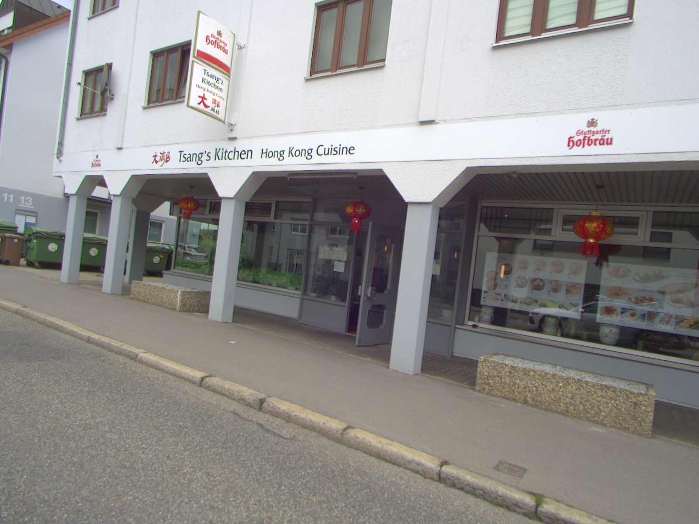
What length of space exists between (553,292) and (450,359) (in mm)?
2216

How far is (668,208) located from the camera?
21.8 feet

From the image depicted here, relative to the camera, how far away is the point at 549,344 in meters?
7.33

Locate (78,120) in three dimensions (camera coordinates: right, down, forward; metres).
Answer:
(-7.60, -3.83, 12.68)

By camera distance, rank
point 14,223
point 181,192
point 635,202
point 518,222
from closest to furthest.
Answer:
point 635,202 → point 518,222 → point 181,192 → point 14,223

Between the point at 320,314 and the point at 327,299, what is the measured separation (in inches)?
22.2

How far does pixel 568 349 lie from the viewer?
23.5 ft

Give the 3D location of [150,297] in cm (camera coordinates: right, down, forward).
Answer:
(-459, 80, 1020)

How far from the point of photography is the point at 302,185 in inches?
376

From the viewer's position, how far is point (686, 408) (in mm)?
6156

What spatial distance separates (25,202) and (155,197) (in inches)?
341

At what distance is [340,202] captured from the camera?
11.0m

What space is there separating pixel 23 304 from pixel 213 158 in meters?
4.35

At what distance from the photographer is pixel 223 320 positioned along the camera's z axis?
28.6 feet

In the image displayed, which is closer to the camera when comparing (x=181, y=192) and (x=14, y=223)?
(x=181, y=192)

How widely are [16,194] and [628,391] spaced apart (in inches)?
914

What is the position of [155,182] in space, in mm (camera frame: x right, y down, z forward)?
(-5276, -2083, 12120)

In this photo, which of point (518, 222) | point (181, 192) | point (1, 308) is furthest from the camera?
point (181, 192)

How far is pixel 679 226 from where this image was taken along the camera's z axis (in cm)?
798

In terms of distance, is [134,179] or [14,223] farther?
[14,223]

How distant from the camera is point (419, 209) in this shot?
6353 millimetres

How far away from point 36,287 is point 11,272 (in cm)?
400

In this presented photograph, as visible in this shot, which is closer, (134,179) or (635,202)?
(635,202)
